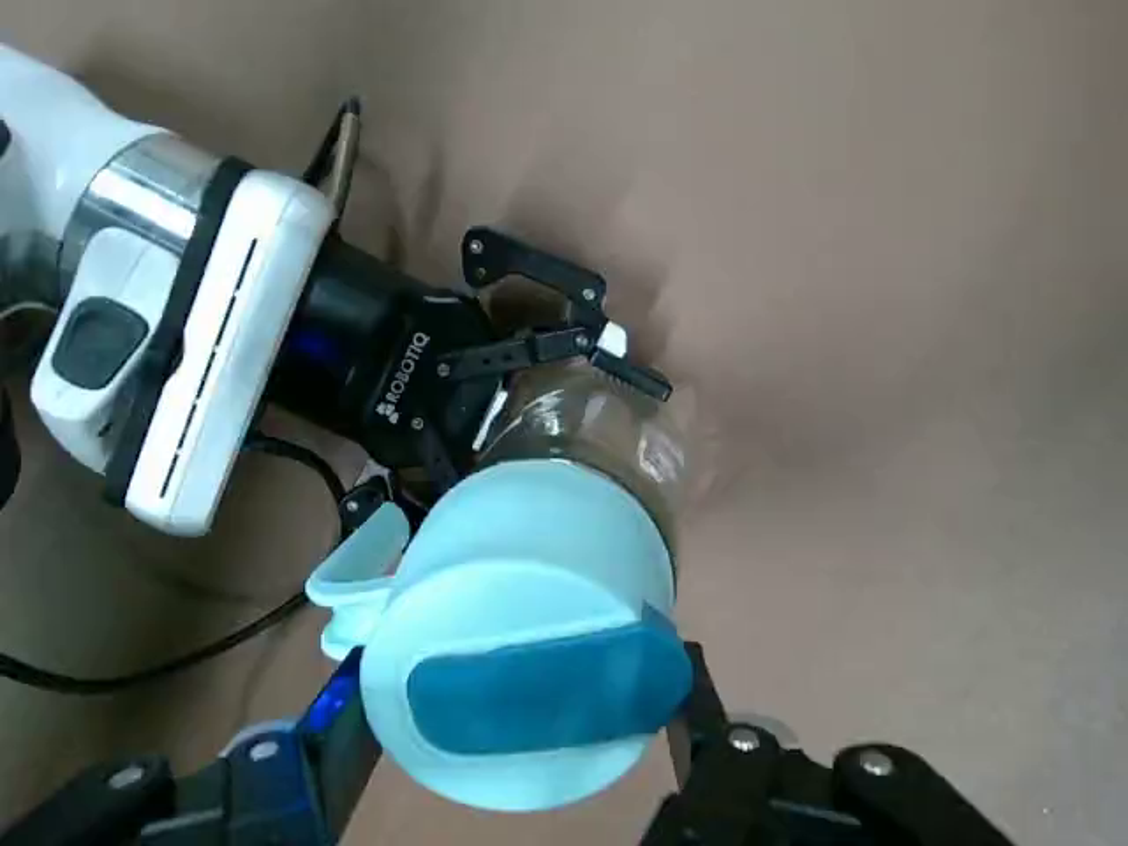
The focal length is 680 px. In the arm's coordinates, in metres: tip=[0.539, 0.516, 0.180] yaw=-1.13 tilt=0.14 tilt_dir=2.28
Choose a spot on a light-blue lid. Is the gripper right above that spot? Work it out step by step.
Light-blue lid: at (522, 653)
Where the gripper would land: (528, 665)
Error right in the picture ≈ 0.005 m
Error up in the picture ≈ 0.020 m
Picture right, in the arm's axes = (cos(yaw), sin(yaw)) = (cos(-1.13), sin(-1.13)) = (0.427, -0.904)
Picture up, in the arm's axes = (-sin(yaw), cos(yaw)) = (0.904, 0.427)
Move = error right · picture right + error up · picture up = 0.005 · (0.427, -0.904) + 0.020 · (0.904, 0.427) = (0.020, 0.004) m
New position = tip + move = (0.539, 0.516) + (0.020, 0.004) = (0.559, 0.520) m
Length of the move = √(0.020² + 0.004²) = 0.02040 m
Lined up (within 0.02 m)? 0.02040 ≥ 0.02, so no
